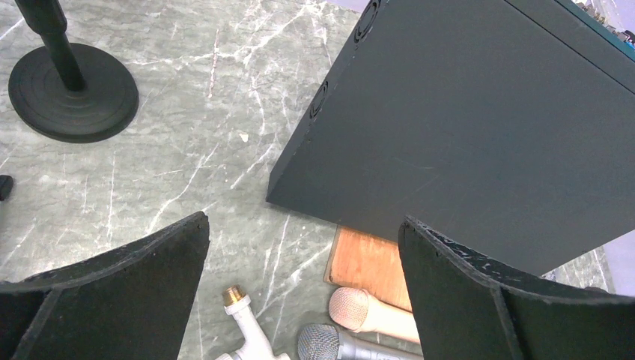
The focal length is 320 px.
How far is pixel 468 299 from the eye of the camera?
8.1 centimetres

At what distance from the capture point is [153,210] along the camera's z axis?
0.34 metres

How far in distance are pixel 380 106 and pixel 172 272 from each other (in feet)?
0.72

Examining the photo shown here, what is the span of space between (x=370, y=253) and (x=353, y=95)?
231mm

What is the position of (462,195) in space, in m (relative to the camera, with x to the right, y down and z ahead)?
(0.163, 0.015, 0.359)

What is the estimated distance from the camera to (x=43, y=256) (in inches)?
11.55

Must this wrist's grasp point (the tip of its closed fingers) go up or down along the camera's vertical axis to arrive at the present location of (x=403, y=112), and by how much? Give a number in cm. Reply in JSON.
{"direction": "up", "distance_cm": 7.8}

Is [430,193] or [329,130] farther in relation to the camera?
[430,193]

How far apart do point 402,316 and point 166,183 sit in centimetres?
31.8

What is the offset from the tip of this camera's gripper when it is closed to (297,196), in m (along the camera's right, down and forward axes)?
(-0.015, -0.001, 0.209)

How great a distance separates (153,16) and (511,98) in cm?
41.6

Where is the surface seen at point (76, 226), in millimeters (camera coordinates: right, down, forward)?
(-233, 43, 310)

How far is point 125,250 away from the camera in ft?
0.31

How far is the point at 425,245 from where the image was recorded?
113 millimetres

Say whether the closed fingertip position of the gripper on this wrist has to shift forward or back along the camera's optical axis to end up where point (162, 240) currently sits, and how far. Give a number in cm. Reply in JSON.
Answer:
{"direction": "back", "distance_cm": 4.4}

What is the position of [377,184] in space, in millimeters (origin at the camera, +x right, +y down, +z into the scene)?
(65, 3, 347)

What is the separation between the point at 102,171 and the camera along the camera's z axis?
332 mm

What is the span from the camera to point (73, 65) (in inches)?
11.54

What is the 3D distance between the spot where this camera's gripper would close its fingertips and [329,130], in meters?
0.16

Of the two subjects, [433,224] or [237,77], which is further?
[237,77]

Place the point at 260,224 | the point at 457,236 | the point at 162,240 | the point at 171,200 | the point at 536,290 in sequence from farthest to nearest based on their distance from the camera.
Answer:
the point at 457,236 → the point at 260,224 → the point at 171,200 → the point at 162,240 → the point at 536,290

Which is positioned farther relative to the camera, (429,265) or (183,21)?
(183,21)

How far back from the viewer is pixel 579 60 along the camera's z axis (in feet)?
0.81

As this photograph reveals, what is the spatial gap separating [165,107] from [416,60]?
286 millimetres

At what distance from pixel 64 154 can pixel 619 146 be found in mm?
547

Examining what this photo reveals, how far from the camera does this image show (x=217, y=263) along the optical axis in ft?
1.17

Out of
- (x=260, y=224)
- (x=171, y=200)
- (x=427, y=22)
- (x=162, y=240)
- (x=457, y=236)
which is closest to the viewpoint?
(x=162, y=240)
